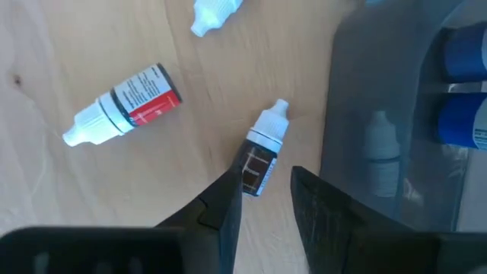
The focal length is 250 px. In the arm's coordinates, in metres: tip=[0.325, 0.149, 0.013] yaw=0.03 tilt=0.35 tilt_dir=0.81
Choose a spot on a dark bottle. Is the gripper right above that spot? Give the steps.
Dark bottle: pixel (256, 158)
Spot straight below the gripper: (261, 174)
Offset right in the picture ≈ -0.002 m
Offset up in the picture ≈ 0.008 m
Picture right, in the arm's axes = (cos(yaw), sin(yaw)) = (cos(0.03), sin(0.03)) = (1.000, 0.030)
Picture up, in the arm's axes = (-sin(yaw), cos(yaw)) = (-0.030, 1.000)
Move = offset right × picture right + offset up × picture up = -0.002 × (1.000, 0.030) + 0.008 × (-0.030, 1.000) = (-0.002, 0.008) m
New position = tip + move = (0.325, 0.149) + (-0.002, 0.008) = (0.323, 0.157) m
Distance to move = √((-0.002)² + 0.008²) = 0.008 m
Lined up (within 0.02 m)? 0.008 < 0.02, so yes
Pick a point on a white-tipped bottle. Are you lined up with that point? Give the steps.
White-tipped bottle: pixel (215, 14)
Spot straight below the gripper: (261, 174)
Offset right in the picture ≈ -0.020 m
Offset up in the picture ≈ 0.071 m
Picture right, in the arm's axes = (cos(yaw), sin(yaw)) = (cos(0.03), sin(0.03)) = (1.000, 0.030)
Picture up, in the arm's axes = (-sin(yaw), cos(yaw)) = (-0.030, 1.000)
Move = offset right × picture right + offset up × picture up = -0.020 × (1.000, 0.030) + 0.071 × (-0.030, 1.000) = (-0.022, 0.070) m
New position = tip + move = (0.325, 0.149) + (-0.022, 0.070) = (0.303, 0.219) m
Distance to move = √((-0.022)² + 0.070²) = 0.073 m
Lined up (within 0.02 m)? 0.073 ≥ 0.02, so no
